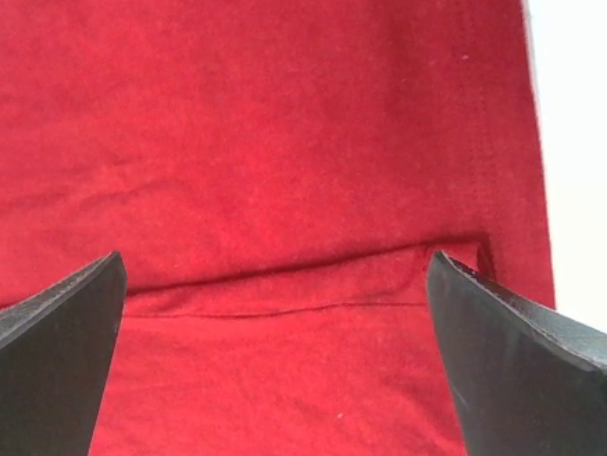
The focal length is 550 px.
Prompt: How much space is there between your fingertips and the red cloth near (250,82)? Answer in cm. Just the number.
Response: 10.4

